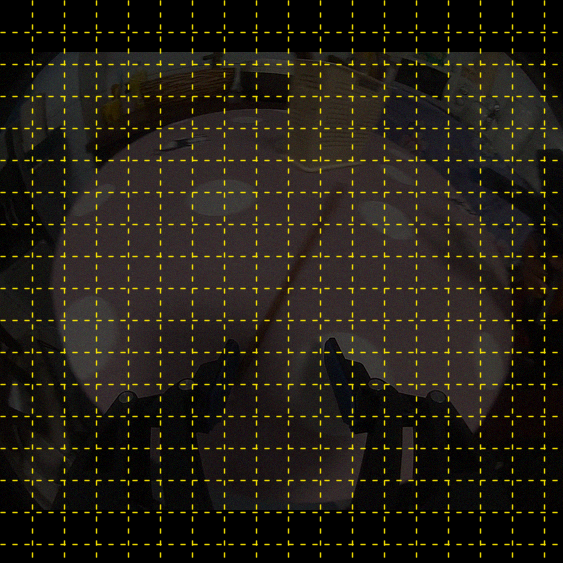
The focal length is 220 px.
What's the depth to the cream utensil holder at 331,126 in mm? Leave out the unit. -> 193
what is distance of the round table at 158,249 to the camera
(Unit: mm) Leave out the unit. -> 156
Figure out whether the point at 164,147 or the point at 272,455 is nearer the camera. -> point at 272,455
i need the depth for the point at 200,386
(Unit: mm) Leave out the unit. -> 75
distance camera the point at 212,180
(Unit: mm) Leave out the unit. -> 216
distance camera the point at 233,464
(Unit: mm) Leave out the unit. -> 88
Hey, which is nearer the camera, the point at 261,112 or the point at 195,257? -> point at 195,257
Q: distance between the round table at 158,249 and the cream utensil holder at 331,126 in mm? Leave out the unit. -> 224
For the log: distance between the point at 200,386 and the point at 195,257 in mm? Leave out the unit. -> 108
